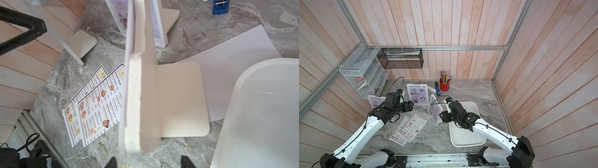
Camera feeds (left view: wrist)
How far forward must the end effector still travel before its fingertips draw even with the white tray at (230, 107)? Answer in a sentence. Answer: Only counting the approach direction, the white tray at (230, 107) is forward of the fingertip plane by 8 cm.
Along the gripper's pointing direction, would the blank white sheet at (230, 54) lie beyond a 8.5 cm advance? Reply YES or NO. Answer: YES
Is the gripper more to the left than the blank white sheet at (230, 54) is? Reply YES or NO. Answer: YES
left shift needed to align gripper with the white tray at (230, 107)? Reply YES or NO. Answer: NO
